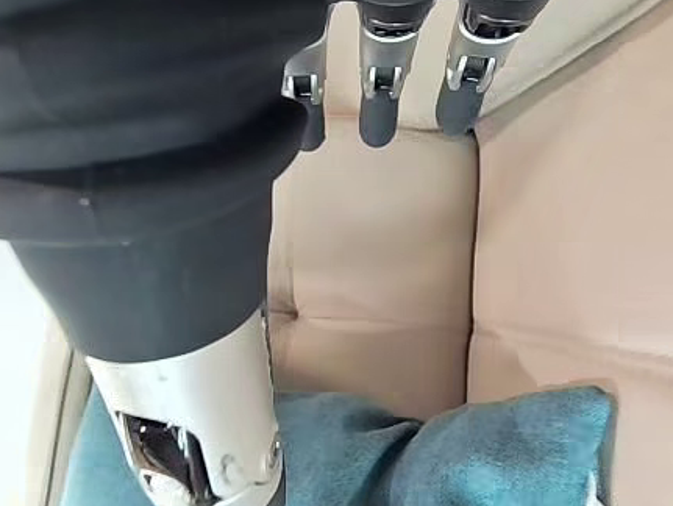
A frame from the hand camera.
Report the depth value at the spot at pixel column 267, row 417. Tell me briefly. Its depth is about 0.105 meters.
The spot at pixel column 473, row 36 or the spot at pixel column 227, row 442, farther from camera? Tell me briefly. The spot at pixel column 473, row 36 lies farther out.
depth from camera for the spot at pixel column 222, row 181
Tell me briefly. 0.062 meters, roughly.
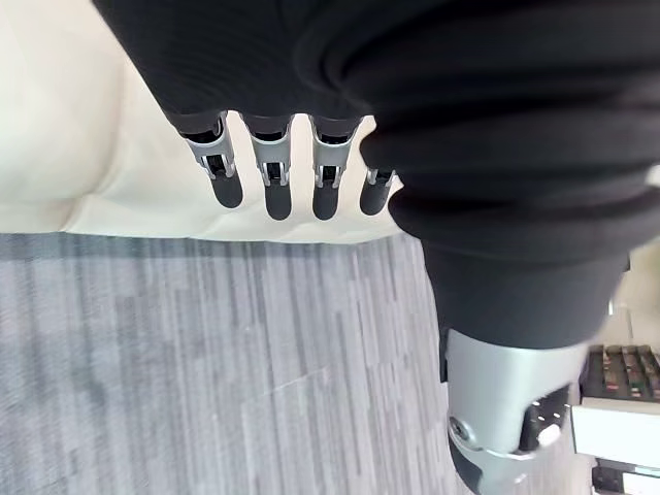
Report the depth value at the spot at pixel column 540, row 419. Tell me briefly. Its depth is about 0.070 meters.
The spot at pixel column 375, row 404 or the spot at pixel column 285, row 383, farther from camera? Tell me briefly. The spot at pixel column 375, row 404 lies farther out.
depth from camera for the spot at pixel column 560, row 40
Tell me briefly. 0.041 meters, roughly.
